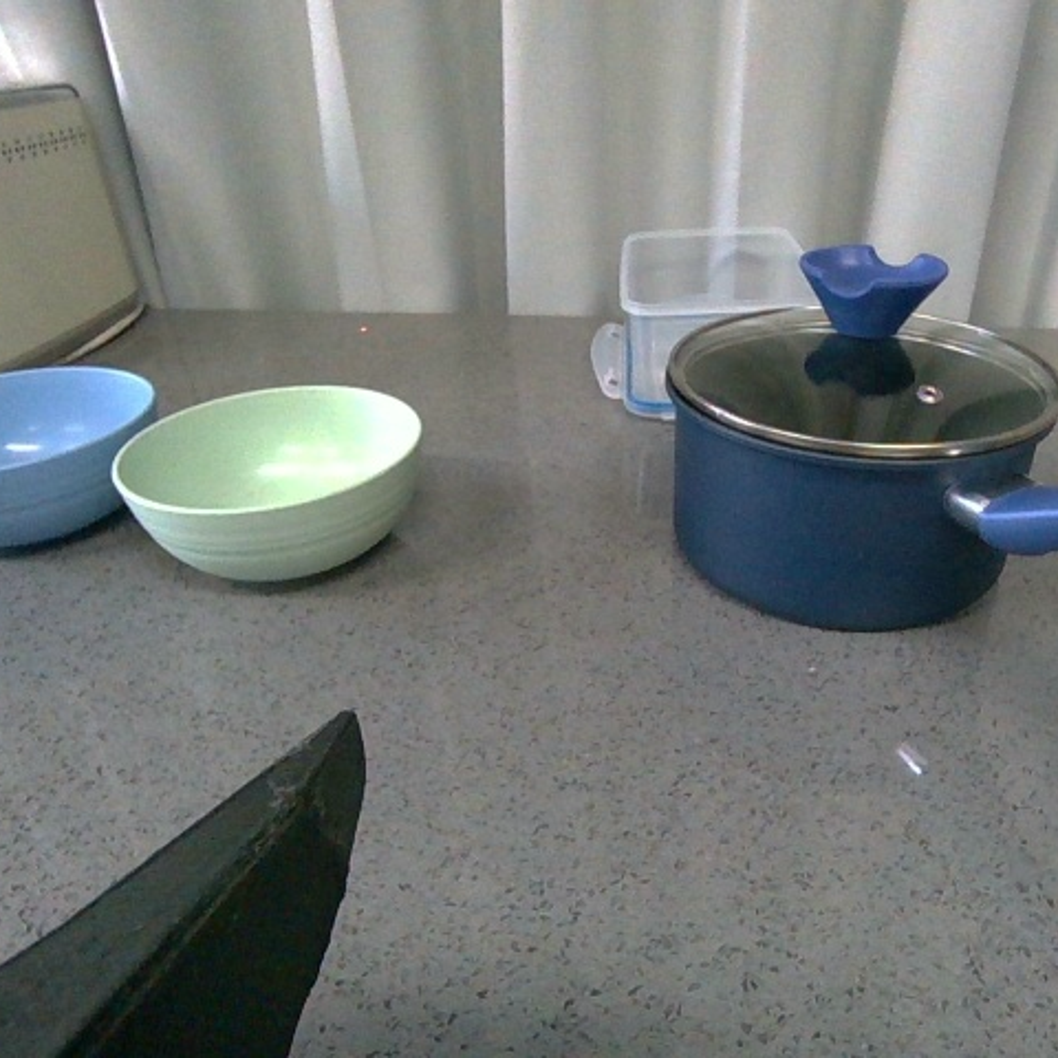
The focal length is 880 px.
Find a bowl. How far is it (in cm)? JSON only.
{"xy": [263, 483], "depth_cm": 46.4}
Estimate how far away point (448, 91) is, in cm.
69.3
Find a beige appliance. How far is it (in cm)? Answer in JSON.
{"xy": [36, 285], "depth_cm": 63.2}
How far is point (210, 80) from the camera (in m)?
0.688
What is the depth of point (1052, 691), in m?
0.346
